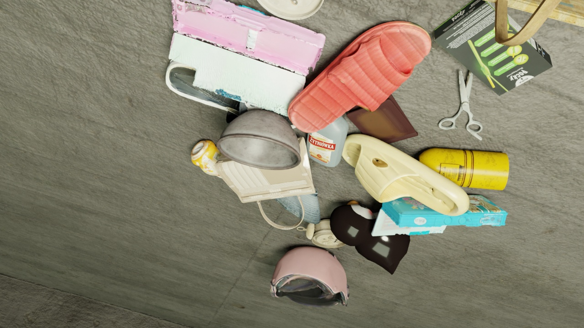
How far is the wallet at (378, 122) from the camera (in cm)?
76.2
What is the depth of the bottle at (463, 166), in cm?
77.7
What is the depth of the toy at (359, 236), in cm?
97.5
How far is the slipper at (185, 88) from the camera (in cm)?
76.3
